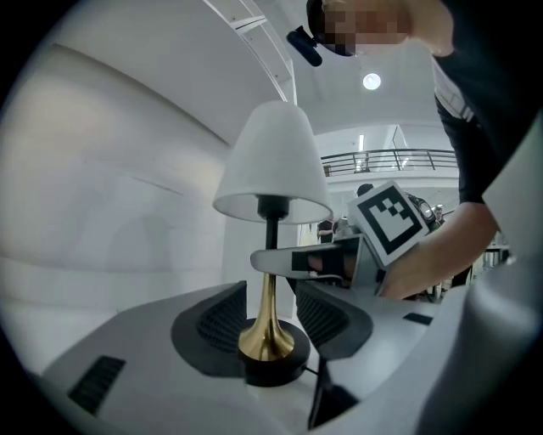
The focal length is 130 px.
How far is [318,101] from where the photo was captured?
3.12 metres

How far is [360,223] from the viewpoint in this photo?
105 millimetres

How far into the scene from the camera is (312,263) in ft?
0.37

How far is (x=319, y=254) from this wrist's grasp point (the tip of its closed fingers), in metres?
0.04

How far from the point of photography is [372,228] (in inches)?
3.89

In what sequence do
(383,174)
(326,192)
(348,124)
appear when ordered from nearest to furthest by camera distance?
(326,192), (383,174), (348,124)

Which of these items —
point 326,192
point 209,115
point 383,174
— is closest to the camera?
point 326,192

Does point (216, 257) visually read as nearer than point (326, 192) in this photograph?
No

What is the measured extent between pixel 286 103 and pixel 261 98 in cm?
13.6

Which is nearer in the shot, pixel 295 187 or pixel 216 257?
pixel 295 187

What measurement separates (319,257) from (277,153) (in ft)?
0.36

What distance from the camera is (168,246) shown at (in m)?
0.24

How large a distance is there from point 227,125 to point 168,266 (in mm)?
405

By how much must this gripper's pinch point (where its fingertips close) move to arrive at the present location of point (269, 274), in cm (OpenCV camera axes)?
(-1.0, 1.6, 3.3)

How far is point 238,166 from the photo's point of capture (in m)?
0.12

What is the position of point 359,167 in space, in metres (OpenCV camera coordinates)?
(2.954, -1.636, 3.638)

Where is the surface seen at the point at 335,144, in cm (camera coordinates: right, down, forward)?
(255.5, -284.8, 437.2)

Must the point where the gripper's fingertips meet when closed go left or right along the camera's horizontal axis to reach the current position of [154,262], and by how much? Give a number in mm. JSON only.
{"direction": "left", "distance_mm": 257}

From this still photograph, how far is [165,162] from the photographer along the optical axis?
23.6cm

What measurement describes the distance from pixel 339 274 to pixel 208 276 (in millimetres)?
348

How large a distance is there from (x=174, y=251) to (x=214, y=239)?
0.12 metres

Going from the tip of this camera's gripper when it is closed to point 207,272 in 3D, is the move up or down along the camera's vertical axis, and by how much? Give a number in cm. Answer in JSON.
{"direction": "down", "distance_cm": 10.5}

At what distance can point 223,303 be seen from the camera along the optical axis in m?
0.06

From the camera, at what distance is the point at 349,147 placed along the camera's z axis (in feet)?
13.46

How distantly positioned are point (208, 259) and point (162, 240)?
138 mm

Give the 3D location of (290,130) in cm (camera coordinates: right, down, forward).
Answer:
(2.3, -10.3, 13.5)

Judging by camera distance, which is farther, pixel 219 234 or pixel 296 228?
pixel 219 234
